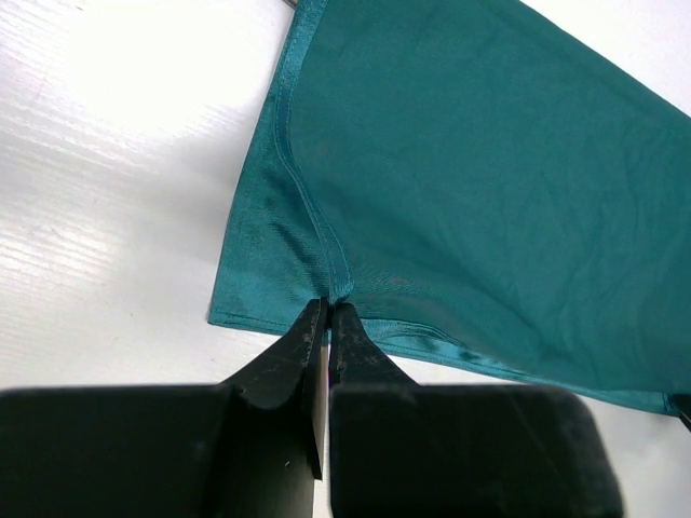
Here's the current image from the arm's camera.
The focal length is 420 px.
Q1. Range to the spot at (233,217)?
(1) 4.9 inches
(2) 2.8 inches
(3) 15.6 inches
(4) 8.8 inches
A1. 4

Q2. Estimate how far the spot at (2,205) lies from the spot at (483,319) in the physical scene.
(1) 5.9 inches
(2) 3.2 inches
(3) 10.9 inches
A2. 3

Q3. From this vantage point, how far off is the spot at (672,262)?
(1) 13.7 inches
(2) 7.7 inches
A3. 1

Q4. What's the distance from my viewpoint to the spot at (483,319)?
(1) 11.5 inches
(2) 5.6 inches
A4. 1

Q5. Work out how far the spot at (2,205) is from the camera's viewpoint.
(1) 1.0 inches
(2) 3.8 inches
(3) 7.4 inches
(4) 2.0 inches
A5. 3

